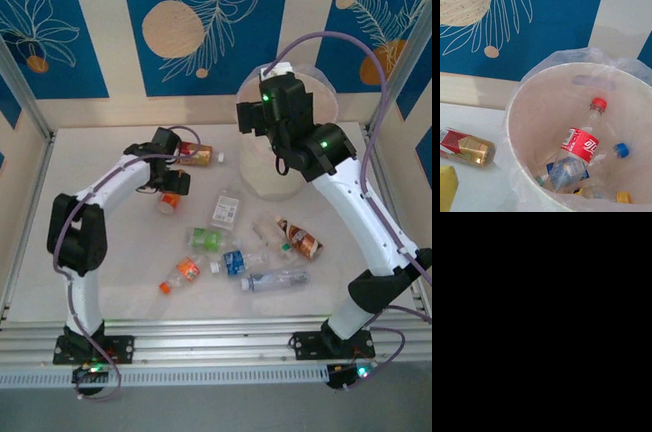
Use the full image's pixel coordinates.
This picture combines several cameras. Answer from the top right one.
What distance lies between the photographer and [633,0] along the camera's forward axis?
1.221 feet

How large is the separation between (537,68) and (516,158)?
0.506 feet

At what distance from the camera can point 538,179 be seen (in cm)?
44.4

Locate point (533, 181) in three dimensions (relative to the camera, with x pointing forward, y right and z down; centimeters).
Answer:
(21.4, -1.4, 8.1)

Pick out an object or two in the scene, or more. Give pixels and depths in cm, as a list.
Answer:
- bin (544, 115): 41.9 cm
- red-and-gold bottle (463, 146): 48.9 cm
- red-labelled bottle (579, 146): 35.4 cm

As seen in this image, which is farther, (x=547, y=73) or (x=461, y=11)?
(x=461, y=11)

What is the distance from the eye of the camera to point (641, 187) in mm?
352

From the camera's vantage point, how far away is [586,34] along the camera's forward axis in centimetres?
43.4

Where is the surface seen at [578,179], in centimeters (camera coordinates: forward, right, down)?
(37.2, 6.1, 13.8)

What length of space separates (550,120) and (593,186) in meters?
0.163

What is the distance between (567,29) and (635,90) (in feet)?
0.641

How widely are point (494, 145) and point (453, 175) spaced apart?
0.489 metres

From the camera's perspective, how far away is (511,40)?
465 millimetres

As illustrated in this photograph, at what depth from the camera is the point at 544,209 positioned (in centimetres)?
21.9

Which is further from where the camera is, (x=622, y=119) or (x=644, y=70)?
(x=622, y=119)

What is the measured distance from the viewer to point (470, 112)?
63.4cm

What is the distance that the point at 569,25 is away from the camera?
42.3 cm

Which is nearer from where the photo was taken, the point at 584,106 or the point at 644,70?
the point at 644,70
